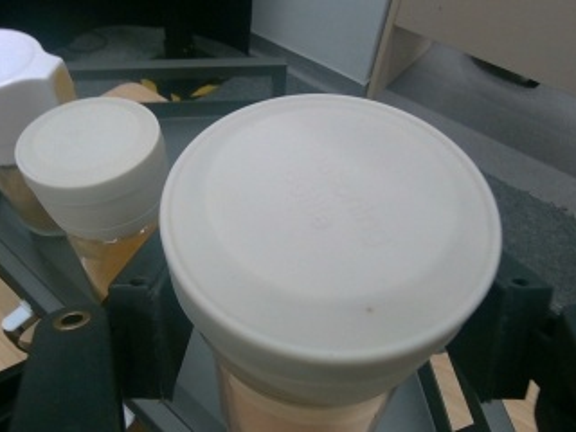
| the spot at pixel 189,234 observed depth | 6.3 cm |
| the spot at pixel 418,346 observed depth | 5.4 cm |
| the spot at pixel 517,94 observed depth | 165.1 cm |
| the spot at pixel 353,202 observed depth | 6.8 cm |
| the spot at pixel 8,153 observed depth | 19.6 cm |
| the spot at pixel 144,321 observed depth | 7.1 cm |
